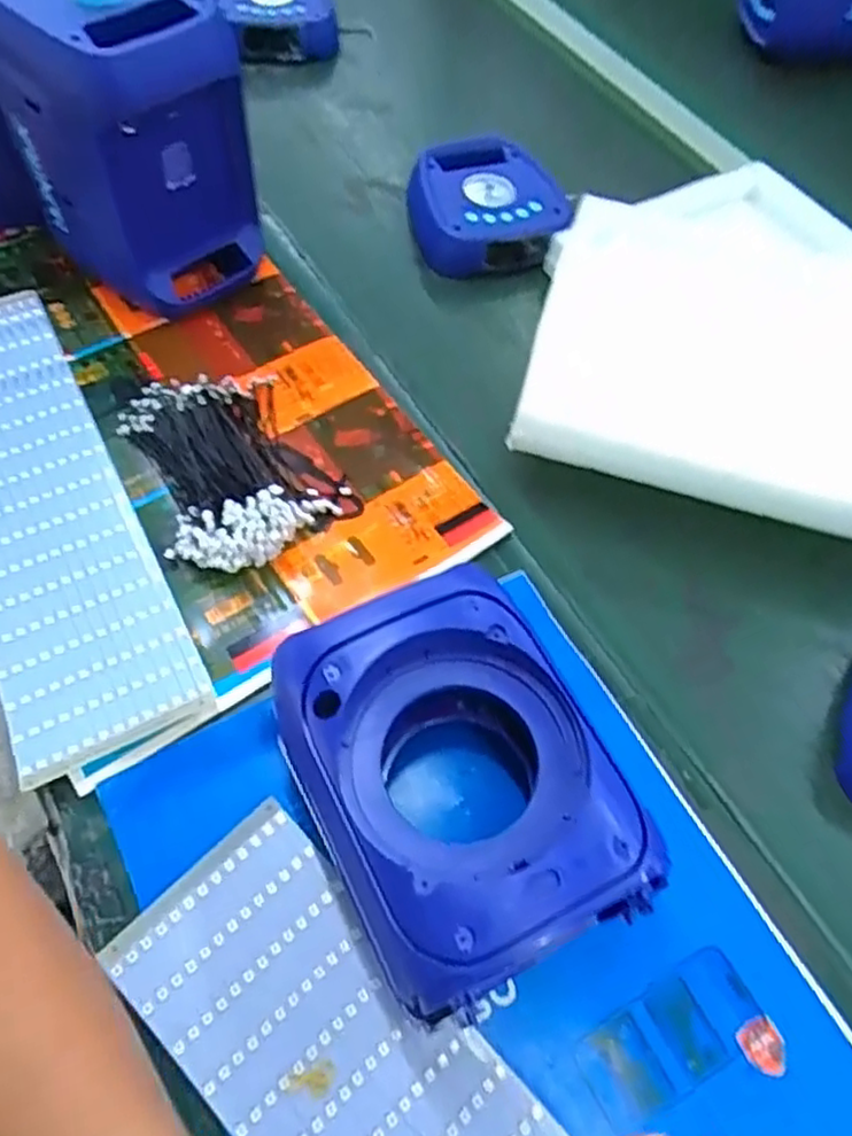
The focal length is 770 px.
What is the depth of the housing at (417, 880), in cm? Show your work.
Endpoints: (363, 604), (540, 957)
Real size ≈ 24.6 cm
Size in the image = √((540 - 363)² + (957 - 604)²) = 395 px
Distance = focal length · real size / size in the image = 770 · 24.6 / 395 = 48.0 cm
